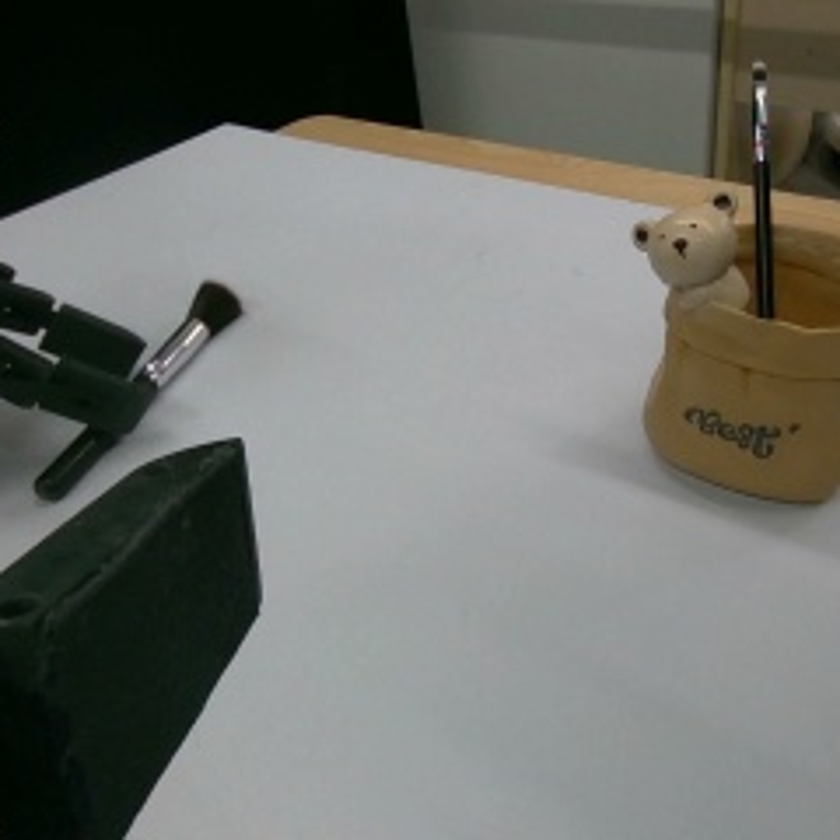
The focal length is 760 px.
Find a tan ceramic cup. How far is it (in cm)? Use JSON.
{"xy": [764, 390], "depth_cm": 24.3}
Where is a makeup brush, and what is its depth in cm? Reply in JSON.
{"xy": [211, 306], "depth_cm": 39.5}
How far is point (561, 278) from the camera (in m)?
0.411
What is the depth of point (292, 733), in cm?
22.1
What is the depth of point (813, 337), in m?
0.227
